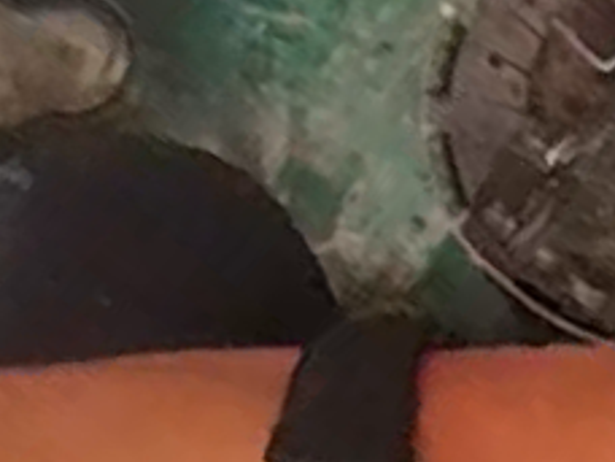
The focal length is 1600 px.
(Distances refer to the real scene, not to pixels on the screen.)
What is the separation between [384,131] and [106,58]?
146mm

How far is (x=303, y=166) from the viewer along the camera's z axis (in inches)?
33.14

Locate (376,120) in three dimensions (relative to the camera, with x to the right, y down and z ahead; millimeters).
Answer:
(36, -57, 835)

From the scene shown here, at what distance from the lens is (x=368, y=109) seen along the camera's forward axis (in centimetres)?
84.2

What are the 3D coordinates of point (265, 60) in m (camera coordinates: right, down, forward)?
(-0.022, -0.089, 0.848)

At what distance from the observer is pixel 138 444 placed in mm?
294

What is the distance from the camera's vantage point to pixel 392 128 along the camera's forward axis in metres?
0.826

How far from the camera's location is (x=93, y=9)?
817 mm

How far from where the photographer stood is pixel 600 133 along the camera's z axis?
0.530 meters

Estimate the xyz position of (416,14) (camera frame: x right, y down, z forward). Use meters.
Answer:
(0.058, -0.113, 0.841)

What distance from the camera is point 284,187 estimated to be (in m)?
0.845

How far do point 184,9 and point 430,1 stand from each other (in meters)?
0.127

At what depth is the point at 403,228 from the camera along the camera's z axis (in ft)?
2.689

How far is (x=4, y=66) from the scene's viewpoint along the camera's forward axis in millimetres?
795
